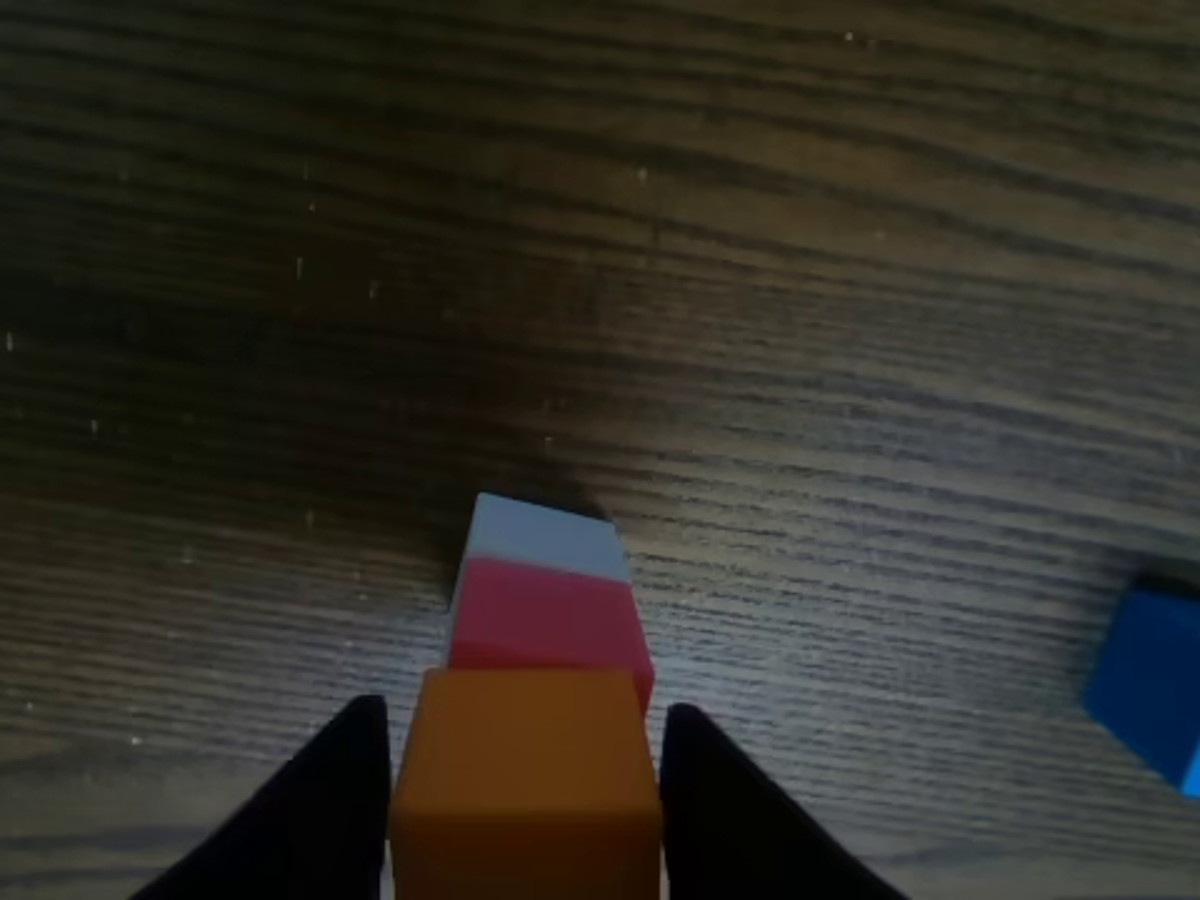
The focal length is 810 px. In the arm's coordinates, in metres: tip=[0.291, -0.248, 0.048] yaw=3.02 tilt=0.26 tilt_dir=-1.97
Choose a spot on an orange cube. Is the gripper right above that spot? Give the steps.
Orange cube: at (523, 813)
Spot straight below the gripper: (516, 751)
Gap right in the image ≈ 0.000 m
Gap up in the image ≈ 0.007 m (measured in the arm's xy plane; from this camera angle, the point appears below the landing spot)
Image right, in the arm's axes = (cos(yaw), sin(yaw)) = (cos(3.02), sin(3.02)) = (-0.993, 0.121)
Image up, in the arm's axes = (-sin(yaw), cos(yaw)) = (-0.121, -0.993)
Move = gap right × image right + gap up × image up = 0.000 × (-0.993, 0.121) + 0.007 × (-0.121, -0.993) = (-0.001, -0.007) m
Goal = tip + move = (0.291, -0.248) + (-0.001, -0.007) = (0.290, -0.255) m
Length of the move = √((-0.001)² + (-0.007)²) = 0.007 m
Lined up (within 0.02 m)? 0.007 < 0.02, so yes
